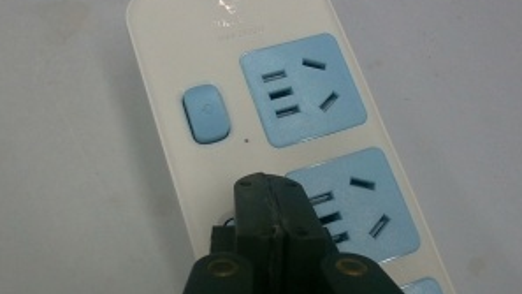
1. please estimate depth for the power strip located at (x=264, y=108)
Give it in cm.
From where the picture was taken, the power strip located at (x=264, y=108) is about 11.9 cm away.
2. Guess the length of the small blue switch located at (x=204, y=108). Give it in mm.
The estimated length of the small blue switch located at (x=204, y=108) is 18 mm.
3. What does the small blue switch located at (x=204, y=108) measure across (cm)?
The breadth of the small blue switch located at (x=204, y=108) is about 1.2 cm.
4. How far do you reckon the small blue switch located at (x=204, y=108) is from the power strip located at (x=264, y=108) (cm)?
The distance separating the small blue switch located at (x=204, y=108) and the power strip located at (x=264, y=108) is roughly 1.9 cm.
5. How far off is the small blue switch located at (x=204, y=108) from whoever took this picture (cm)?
The small blue switch located at (x=204, y=108) sits 11.7 cm from the camera.
